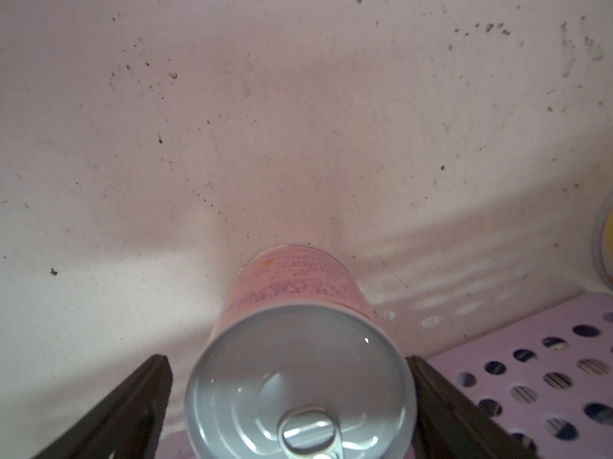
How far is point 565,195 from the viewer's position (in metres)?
0.144

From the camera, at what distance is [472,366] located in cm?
13.8

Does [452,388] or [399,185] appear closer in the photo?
[452,388]

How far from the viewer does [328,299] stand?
0.267 ft

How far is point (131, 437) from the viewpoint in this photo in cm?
7.3

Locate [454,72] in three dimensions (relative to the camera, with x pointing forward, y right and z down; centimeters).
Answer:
(12.7, 6.9, -6.9)

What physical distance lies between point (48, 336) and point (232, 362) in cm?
13.5

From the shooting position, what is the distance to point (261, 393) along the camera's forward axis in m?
0.083

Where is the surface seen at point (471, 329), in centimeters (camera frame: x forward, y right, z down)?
(15.5, 9.2, 5.3)

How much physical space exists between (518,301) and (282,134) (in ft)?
0.505

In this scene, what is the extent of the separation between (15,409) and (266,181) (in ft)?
0.651

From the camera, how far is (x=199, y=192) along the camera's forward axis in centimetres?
12.6

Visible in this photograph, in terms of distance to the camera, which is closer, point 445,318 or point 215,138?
point 215,138

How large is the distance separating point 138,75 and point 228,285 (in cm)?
10.6

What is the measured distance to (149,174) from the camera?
4.80 inches

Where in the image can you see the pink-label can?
(296, 286)

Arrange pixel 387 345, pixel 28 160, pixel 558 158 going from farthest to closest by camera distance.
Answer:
pixel 558 158
pixel 28 160
pixel 387 345

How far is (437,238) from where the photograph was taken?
0.142 m
